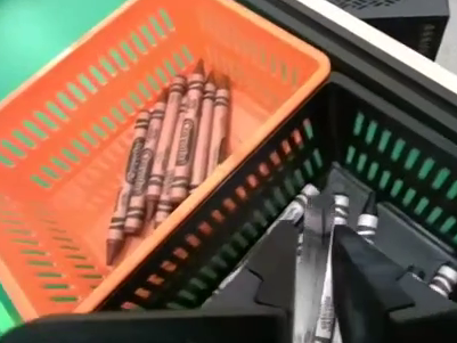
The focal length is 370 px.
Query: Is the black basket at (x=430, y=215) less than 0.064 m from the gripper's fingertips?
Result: no
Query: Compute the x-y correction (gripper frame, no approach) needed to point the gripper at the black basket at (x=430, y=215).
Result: right 0.059 m, then down 0.021 m
